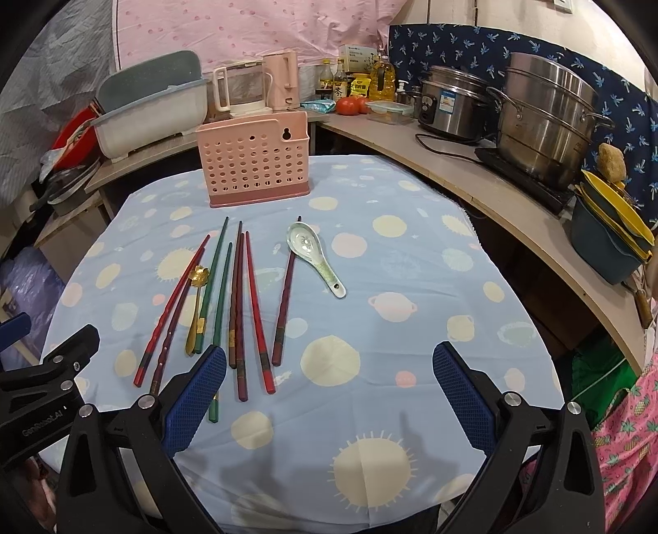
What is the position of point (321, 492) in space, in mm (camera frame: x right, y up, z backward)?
(-7, -164, -142)

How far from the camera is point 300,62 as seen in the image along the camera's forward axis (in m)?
0.857

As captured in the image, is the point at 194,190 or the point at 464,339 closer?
the point at 464,339

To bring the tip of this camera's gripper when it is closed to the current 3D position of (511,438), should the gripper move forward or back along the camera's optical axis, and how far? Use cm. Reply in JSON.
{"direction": "back", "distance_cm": 8.3}

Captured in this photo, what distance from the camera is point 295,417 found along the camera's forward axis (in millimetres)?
186

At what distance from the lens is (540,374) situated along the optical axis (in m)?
0.205

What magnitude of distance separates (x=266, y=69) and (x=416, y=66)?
29.83 inches

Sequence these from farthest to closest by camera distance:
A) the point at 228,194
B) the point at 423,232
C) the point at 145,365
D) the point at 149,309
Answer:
the point at 228,194 > the point at 423,232 > the point at 149,309 > the point at 145,365

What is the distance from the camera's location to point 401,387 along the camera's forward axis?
8.13 inches

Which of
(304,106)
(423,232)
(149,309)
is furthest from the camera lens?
(304,106)

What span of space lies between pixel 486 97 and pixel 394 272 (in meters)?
0.796

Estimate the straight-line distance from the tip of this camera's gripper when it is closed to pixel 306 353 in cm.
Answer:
10.9

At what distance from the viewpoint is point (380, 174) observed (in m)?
0.525

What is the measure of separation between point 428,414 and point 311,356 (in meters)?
0.119

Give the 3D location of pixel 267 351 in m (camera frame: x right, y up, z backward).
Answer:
(-0.060, -0.071, -0.230)

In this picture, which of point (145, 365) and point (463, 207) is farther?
point (463, 207)

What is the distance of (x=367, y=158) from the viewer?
1.972ft

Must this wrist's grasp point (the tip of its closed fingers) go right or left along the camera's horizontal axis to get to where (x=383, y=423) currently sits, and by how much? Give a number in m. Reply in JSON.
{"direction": "right", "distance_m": 0.043}

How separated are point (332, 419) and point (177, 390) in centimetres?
14.9

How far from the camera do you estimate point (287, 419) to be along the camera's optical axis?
0.185m

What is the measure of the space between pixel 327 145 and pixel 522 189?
0.692 metres

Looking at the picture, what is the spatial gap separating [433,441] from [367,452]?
2.24 inches

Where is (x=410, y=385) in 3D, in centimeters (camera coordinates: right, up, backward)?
(7.1, -9.8, -20.8)

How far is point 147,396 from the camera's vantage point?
64mm

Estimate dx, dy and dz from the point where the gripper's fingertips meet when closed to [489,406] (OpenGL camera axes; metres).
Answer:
(0.050, -0.005, 0.067)

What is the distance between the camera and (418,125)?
81.7cm

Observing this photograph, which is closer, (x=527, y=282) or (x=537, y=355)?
(x=537, y=355)
